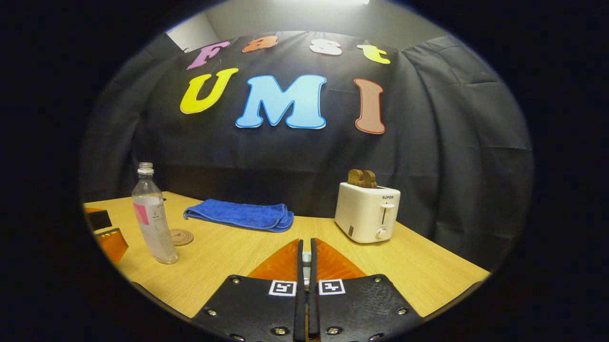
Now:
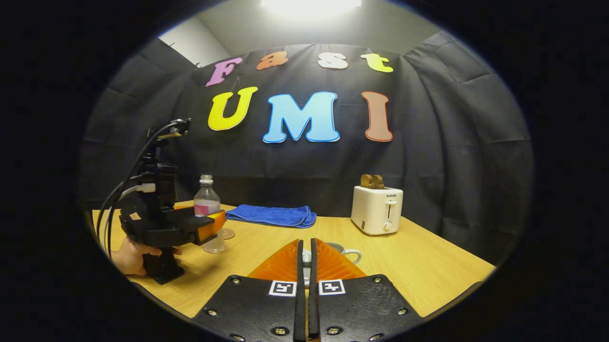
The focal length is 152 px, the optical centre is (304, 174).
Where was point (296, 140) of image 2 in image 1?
[273, 126]
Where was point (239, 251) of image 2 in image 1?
[197, 261]
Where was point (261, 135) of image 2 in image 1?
[235, 118]
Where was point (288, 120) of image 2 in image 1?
[267, 103]
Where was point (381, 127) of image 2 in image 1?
[373, 117]
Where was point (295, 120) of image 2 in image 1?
[275, 103]
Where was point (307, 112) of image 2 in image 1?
[290, 95]
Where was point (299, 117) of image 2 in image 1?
[281, 99]
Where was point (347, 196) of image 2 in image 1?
[330, 193]
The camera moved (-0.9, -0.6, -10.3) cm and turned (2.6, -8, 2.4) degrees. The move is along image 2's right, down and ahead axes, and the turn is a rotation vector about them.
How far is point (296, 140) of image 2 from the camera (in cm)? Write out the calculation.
In image 1: (273, 126)
Lens distortion: too large to triangulate
Depth ≈ 66.3 cm
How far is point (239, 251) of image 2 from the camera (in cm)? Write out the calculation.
In image 1: (197, 261)
Lens distortion: too large to triangulate
Depth ≈ 29.2 cm
